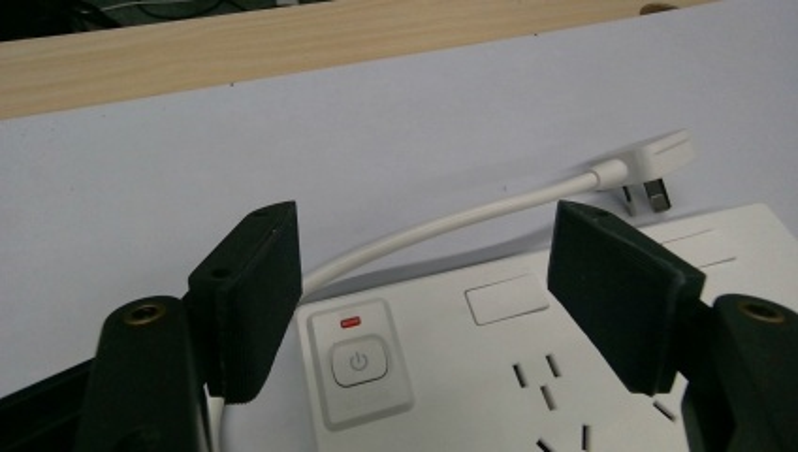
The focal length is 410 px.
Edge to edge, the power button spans 1.7 centimeters.
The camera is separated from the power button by 13.7 centimeters.
